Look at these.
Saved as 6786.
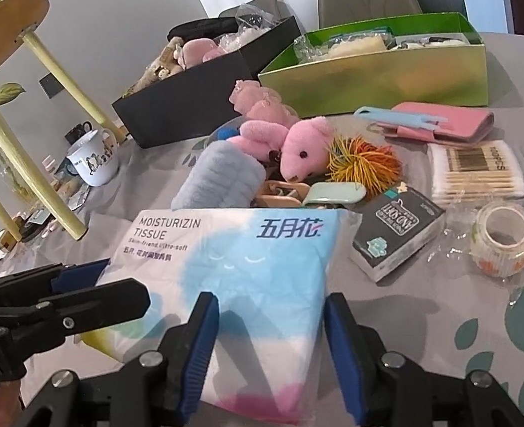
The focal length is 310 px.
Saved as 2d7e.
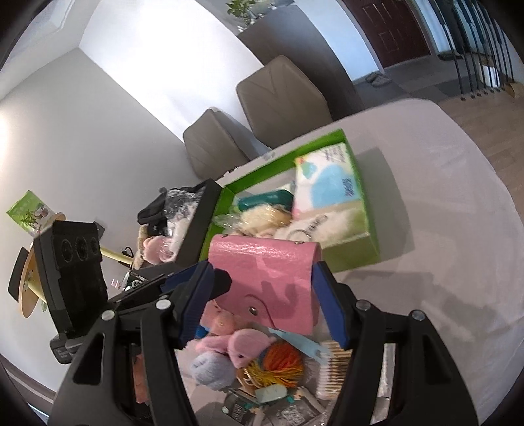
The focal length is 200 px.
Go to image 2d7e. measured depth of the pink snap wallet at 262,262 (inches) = 4.8
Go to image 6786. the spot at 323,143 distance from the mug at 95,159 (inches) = 17.4
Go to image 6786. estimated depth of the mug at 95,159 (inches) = 19.8
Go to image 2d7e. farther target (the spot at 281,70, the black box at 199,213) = spot at 281,70
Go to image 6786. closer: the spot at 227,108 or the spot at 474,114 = spot at 474,114
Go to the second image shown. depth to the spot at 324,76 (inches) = 35.9
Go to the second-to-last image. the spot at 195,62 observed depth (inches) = 15.2
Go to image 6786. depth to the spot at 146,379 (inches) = 2.6
